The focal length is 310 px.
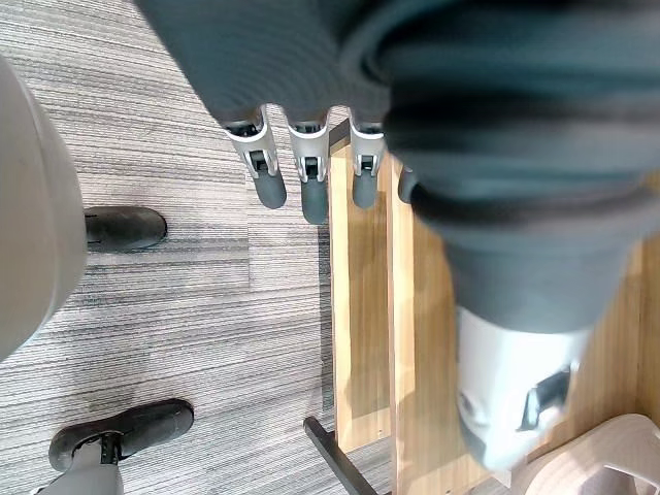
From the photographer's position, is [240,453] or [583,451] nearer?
[583,451]

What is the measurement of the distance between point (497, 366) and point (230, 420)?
1.936 ft

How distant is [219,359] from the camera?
526 mm

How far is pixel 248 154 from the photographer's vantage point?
0.127 metres

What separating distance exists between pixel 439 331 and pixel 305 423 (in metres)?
0.367

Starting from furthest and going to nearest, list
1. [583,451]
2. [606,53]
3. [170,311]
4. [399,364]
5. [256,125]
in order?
[170,311] > [399,364] > [583,451] > [256,125] > [606,53]

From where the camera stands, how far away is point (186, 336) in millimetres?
502

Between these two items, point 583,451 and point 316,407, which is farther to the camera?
point 316,407

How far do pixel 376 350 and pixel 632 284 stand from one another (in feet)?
1.201

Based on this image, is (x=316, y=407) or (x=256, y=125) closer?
(x=256, y=125)

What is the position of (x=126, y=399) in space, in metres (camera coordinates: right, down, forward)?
(-0.324, 0.218, 0.471)

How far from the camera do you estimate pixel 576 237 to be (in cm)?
4.7

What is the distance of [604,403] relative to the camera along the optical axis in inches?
10.22

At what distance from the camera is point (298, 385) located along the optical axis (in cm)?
59.2

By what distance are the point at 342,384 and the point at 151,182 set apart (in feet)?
1.454

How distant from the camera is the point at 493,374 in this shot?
62 millimetres

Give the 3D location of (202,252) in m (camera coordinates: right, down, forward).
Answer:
(-0.223, -0.006, 0.506)

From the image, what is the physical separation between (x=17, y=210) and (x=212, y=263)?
0.377 meters

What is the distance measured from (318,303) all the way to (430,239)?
30.3cm

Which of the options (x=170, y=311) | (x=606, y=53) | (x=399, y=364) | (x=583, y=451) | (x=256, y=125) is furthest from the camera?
(x=170, y=311)

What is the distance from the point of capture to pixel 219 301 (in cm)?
52.1

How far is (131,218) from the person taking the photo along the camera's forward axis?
42.8 cm

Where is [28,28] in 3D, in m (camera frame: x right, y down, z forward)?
(-0.412, -0.300, 0.399)
